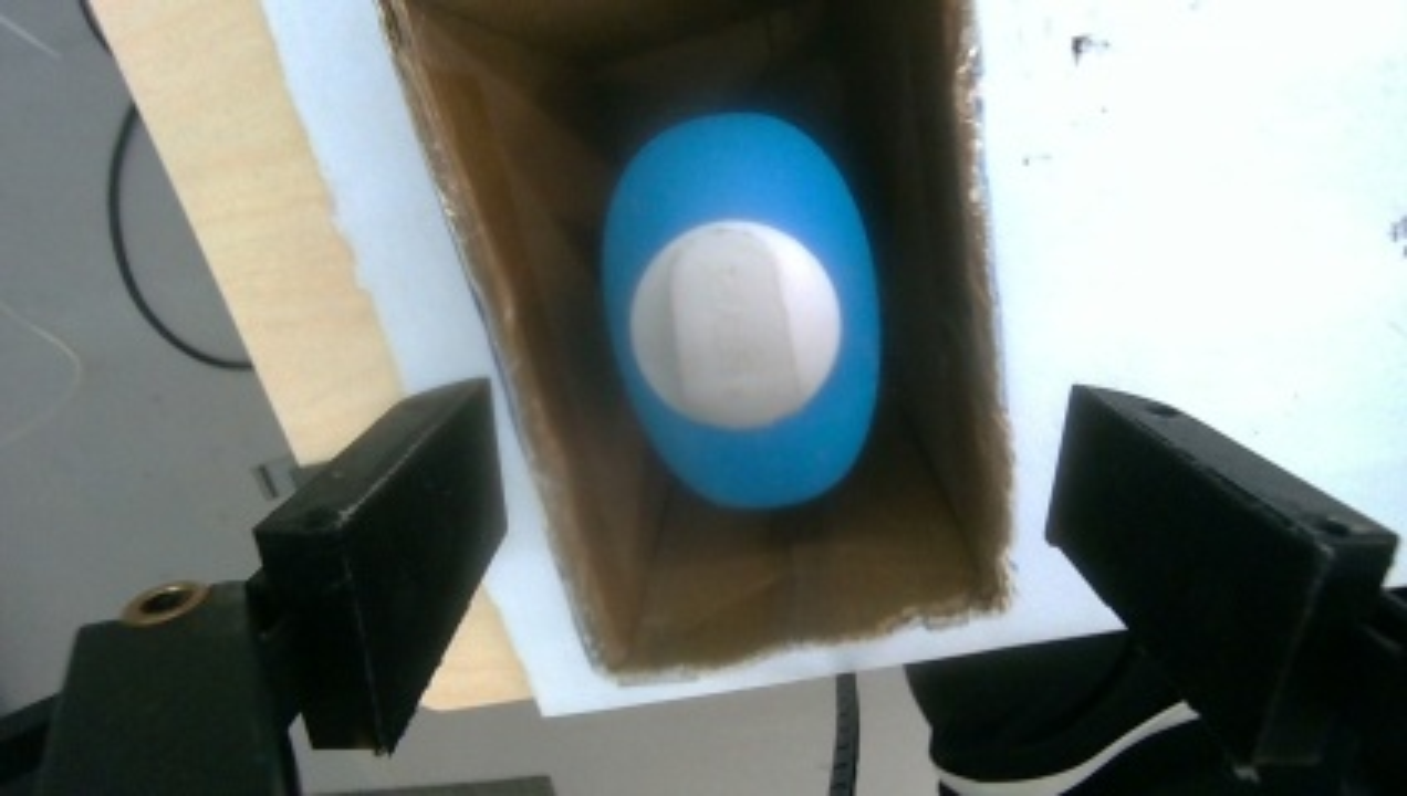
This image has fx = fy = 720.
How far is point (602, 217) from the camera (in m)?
0.237
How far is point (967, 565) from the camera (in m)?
0.165
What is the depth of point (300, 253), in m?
0.330
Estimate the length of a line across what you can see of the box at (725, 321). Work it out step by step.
True size: about 9.7 cm
Opposite edges: (494, 342), (990, 299)
Apparent size = sqrt((990 - 494)^2 + (342 - 299)^2) = 498 px
